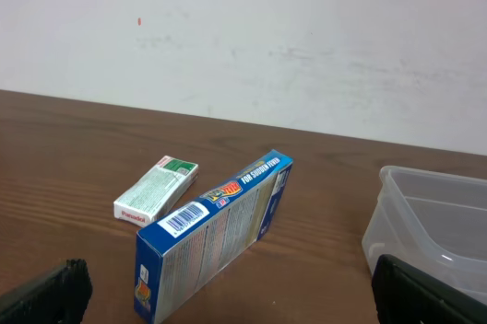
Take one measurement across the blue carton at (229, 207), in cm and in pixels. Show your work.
Real span ≈ 18.2 cm
Edges: (134, 291), (289, 156)
Span in the image = √((289 - 134)² + (291 - 156)²) = 206 px
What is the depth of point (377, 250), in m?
0.303
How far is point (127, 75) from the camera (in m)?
0.594
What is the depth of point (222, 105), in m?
0.610
